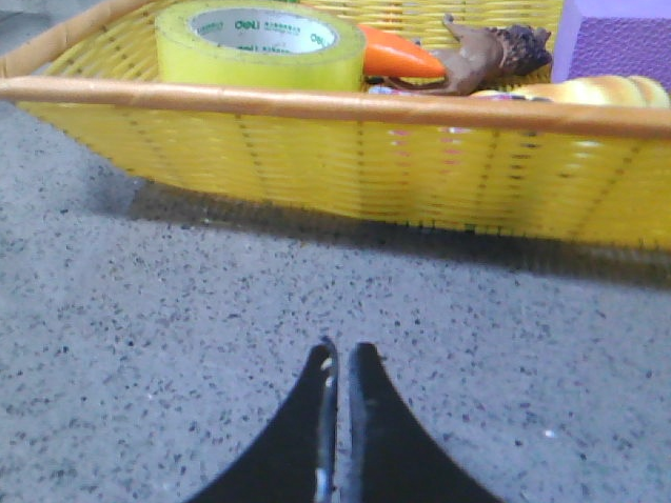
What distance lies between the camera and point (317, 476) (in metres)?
0.068

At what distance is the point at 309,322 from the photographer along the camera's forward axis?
0.191 m

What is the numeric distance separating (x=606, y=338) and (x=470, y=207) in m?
0.068

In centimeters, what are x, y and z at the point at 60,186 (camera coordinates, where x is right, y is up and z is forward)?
(-13.9, 3.3, 26.4)

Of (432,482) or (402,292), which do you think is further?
(402,292)

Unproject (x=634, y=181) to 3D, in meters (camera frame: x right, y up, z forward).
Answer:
(0.100, 0.023, 0.173)

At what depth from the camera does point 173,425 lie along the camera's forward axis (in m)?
0.158

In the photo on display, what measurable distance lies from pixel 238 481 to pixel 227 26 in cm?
29.3

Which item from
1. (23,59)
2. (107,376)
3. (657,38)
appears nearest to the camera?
(107,376)

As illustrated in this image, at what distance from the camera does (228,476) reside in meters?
0.070

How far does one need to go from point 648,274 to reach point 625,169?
6.8cm

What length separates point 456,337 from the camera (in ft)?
0.610

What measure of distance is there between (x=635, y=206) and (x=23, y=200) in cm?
26.8

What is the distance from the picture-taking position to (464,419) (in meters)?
0.160

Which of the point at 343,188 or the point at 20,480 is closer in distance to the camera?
the point at 20,480

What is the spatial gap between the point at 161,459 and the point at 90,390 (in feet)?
0.120

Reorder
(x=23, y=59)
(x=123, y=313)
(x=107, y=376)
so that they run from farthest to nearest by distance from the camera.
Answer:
1. (x=23, y=59)
2. (x=123, y=313)
3. (x=107, y=376)

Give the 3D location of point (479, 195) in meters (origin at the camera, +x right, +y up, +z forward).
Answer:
(0.055, 0.022, 0.198)

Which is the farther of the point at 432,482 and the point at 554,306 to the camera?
the point at 554,306

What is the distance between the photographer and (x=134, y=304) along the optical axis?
0.649ft

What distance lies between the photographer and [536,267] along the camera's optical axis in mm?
217

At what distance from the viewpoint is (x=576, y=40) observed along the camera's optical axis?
295mm

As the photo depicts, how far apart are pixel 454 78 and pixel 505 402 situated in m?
0.227
